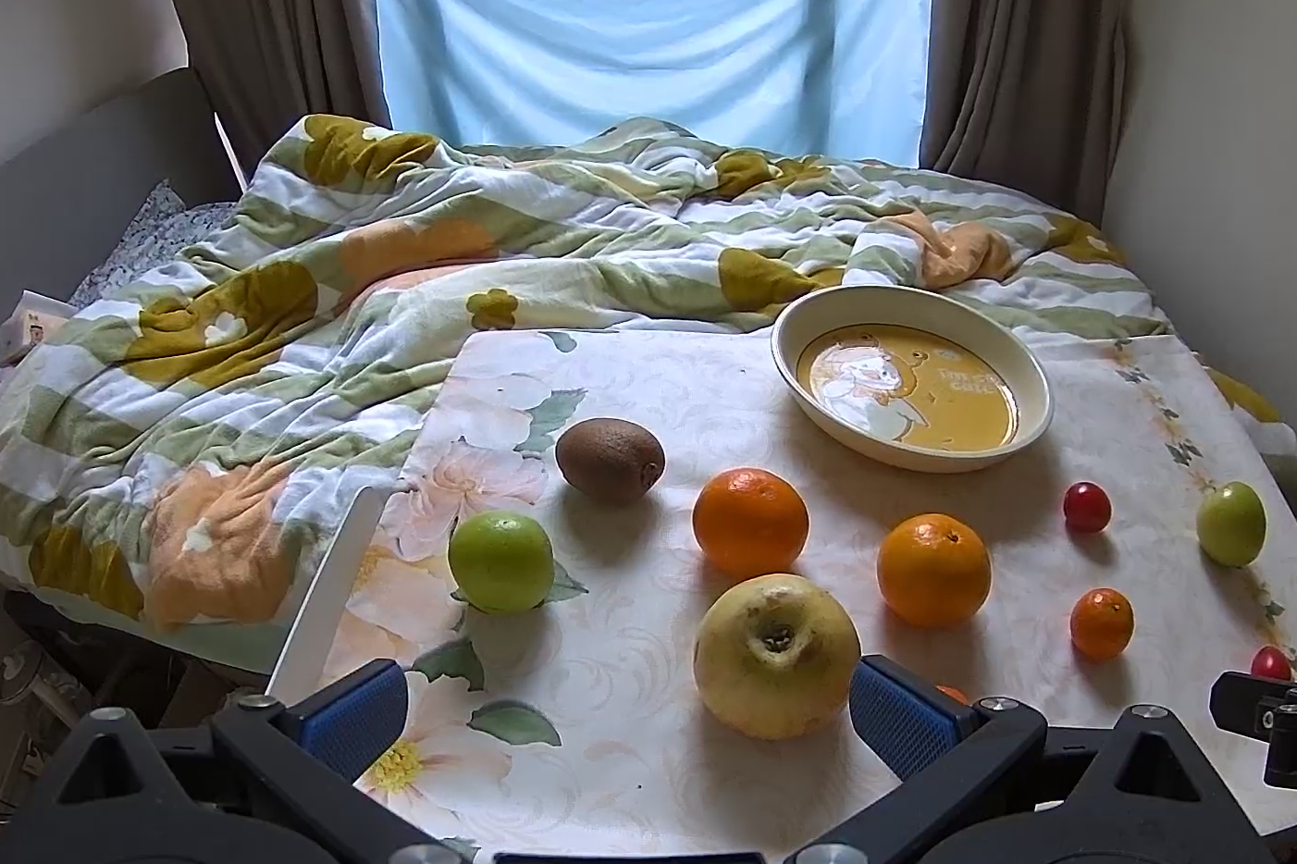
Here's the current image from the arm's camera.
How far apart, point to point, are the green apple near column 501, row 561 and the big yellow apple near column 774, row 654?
13.2 cm
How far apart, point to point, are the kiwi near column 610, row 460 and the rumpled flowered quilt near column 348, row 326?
68.4 cm
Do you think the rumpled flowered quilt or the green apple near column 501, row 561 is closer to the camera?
The green apple
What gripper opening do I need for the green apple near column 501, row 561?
5.0 cm
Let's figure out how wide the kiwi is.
5.4 cm
